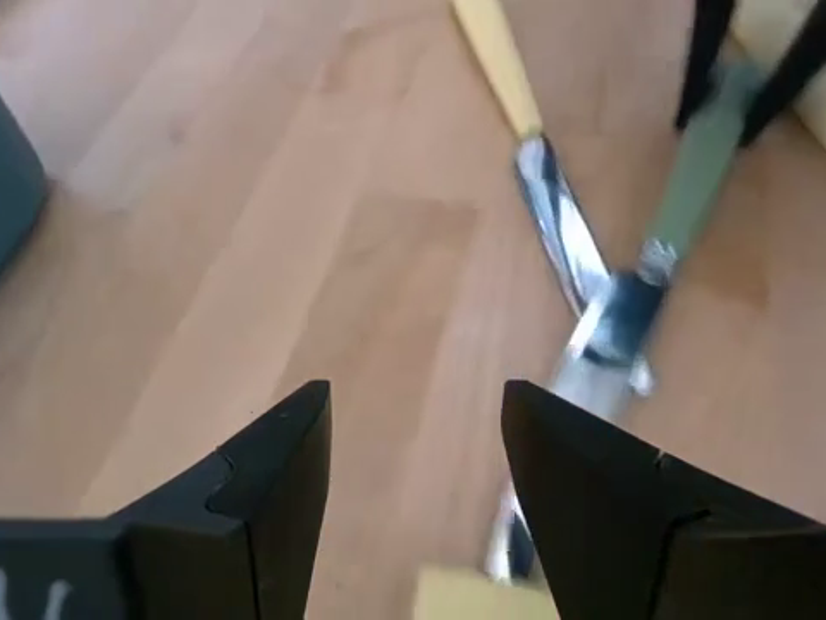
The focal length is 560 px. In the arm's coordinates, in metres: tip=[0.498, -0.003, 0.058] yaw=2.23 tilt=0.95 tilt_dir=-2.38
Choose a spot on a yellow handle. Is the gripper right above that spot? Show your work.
Yellow handle: pixel (506, 83)
Going straight down, the gripper lands at: (431, 496)
Error right in the image: about 0.043 m
Error up in the image: about 0.169 m
Image right, in the arm's axes = (cos(yaw), sin(yaw)) = (cos(2.23), sin(2.23)) = (-0.612, 0.790)
Image up, in the arm's axes = (-sin(yaw), cos(yaw)) = (-0.790, -0.612)
Move = error right * image right + error up * image up = 0.043 * (-0.612, 0.790) + 0.169 * (-0.790, -0.612) = (-0.160, -0.069) m
Target = tip + move = (0.498, -0.003) + (-0.160, -0.069) = (0.338, -0.072) m
Length of the move = sqrt((-0.160)^2 + (-0.069)^2) = 0.174 m
Lined up (within 0.02 m)? 0.174 >= 0.02, so no
